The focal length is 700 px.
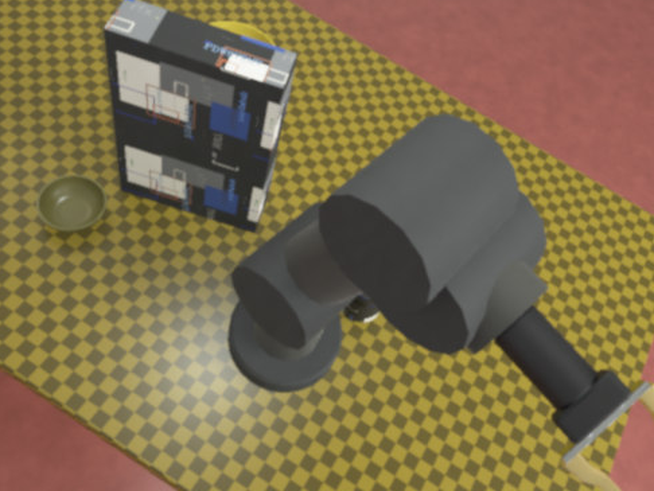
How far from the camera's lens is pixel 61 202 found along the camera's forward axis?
3.151 feet

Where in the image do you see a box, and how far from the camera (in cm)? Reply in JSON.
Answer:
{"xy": [195, 112], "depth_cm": 80.0}

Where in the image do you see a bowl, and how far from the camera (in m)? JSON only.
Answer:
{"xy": [71, 203], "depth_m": 0.962}

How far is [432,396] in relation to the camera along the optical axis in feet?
3.044

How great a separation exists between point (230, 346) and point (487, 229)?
44.8 centimetres

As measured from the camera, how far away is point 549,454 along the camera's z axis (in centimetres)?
91.9

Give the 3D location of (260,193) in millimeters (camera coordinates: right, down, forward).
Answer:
(-85, -68, 905)

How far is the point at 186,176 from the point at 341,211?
44.6 centimetres

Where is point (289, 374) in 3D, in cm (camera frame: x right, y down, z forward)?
(-4.4, 15.7, 87.1)

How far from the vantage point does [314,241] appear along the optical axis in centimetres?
64.2

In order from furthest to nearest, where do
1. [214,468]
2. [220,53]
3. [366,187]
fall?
[214,468] > [220,53] > [366,187]

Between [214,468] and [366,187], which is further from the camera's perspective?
[214,468]

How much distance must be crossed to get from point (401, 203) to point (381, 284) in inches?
3.19

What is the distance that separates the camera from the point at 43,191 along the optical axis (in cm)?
94.0

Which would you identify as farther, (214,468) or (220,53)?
(214,468)

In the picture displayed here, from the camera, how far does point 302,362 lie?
34.68 inches

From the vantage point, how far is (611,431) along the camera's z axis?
0.950 m

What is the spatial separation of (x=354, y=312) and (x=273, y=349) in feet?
0.431

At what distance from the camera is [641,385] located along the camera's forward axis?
548mm
